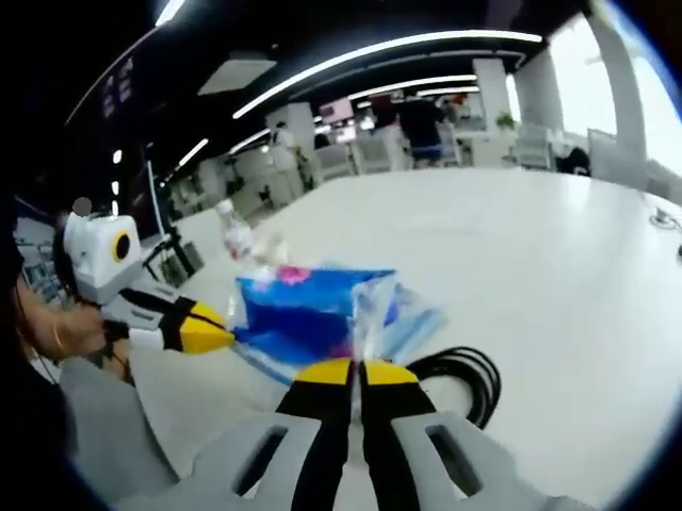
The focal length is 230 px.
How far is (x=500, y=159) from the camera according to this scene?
223.9 centimetres

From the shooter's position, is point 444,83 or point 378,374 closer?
point 378,374

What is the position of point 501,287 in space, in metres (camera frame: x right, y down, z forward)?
(0.206, 0.038, 0.263)

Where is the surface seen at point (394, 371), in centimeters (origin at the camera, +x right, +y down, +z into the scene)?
(1.9, 4.8, 8.9)

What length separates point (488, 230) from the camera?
0.390 metres

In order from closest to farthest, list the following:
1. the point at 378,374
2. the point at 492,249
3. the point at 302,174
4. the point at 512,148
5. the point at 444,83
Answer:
the point at 378,374 → the point at 492,249 → the point at 512,148 → the point at 302,174 → the point at 444,83

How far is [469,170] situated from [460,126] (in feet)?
15.055

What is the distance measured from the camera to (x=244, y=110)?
373.4 cm

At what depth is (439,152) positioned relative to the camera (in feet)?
7.540

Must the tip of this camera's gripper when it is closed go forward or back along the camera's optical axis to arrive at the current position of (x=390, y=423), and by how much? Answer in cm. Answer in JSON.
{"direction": "back", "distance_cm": 7.3}

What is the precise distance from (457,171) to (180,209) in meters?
6.004

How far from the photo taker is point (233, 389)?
22.7 cm

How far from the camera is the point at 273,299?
0.158 metres

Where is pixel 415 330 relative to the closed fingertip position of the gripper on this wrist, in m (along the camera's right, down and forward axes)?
(0.058, 0.022, 0.106)

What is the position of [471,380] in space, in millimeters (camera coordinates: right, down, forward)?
(115, 115, 173)

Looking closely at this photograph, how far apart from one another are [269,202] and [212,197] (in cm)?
176.5

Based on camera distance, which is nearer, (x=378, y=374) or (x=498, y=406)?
(x=378, y=374)

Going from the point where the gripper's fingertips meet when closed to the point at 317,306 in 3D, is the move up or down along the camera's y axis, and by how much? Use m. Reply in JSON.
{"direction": "up", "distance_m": 0.025}

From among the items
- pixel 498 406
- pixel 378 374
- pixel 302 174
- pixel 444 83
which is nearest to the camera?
pixel 378 374

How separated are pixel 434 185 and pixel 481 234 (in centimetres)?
37.1

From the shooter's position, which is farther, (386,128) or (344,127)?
(344,127)

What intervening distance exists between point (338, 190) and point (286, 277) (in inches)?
32.32

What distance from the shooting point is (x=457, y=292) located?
0.284 m

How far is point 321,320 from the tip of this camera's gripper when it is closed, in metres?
0.038

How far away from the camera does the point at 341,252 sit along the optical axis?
0.457 m

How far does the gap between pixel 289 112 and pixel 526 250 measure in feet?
18.728

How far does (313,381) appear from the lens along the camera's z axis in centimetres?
8.2
